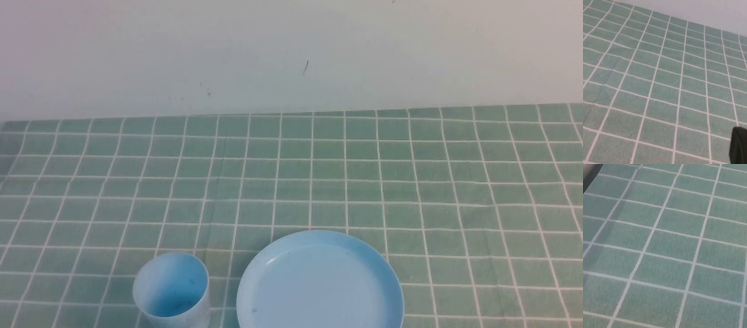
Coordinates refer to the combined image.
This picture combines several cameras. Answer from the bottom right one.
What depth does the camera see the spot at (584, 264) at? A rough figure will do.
37 cm
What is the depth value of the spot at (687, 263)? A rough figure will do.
37 cm
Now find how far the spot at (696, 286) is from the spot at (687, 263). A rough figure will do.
3 cm
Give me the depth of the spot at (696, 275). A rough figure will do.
36 cm
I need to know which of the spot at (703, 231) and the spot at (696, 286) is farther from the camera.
the spot at (703, 231)
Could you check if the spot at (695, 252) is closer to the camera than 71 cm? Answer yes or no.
yes
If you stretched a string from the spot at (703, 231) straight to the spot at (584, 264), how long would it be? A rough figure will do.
12 cm
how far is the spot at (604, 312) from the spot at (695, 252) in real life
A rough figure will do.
11 cm
